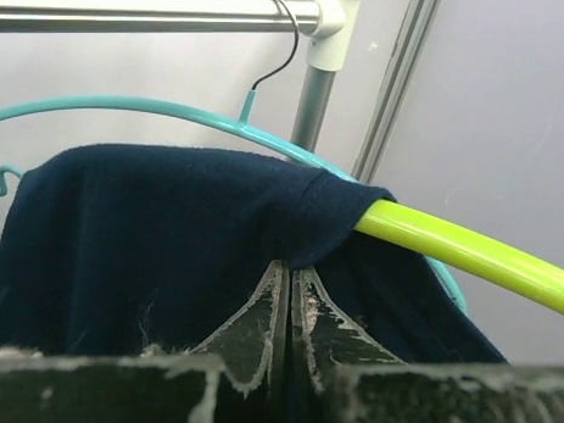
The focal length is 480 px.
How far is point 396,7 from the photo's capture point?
69.2 cm

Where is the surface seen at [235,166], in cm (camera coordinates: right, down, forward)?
(-1.3, -1.3, 13.8)

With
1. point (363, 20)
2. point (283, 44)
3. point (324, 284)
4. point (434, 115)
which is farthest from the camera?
point (434, 115)

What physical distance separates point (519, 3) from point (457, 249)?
629 millimetres

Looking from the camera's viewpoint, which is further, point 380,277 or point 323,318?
point 380,277

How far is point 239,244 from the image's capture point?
0.141 m

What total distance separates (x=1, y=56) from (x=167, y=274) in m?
0.340

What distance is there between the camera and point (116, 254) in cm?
15.8

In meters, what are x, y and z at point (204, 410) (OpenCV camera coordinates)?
(-0.005, 0.014, 0.033)

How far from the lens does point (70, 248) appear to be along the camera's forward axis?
0.168m

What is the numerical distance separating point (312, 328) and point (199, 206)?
2.50 inches

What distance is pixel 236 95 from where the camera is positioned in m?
0.576

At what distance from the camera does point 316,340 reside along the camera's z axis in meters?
0.086

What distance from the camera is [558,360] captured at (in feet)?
2.195

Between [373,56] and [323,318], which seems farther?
[373,56]

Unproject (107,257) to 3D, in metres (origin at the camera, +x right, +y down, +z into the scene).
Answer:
(-0.057, 0.015, 0.159)

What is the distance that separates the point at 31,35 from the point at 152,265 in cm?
33.6

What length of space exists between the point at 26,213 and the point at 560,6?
646mm

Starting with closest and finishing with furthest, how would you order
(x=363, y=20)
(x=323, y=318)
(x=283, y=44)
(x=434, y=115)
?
1. (x=323, y=318)
2. (x=283, y=44)
3. (x=363, y=20)
4. (x=434, y=115)

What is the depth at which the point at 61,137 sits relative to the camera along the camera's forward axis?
0.462 m

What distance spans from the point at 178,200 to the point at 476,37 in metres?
0.648

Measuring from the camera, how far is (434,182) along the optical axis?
0.768m

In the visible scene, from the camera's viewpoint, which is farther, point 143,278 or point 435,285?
point 143,278
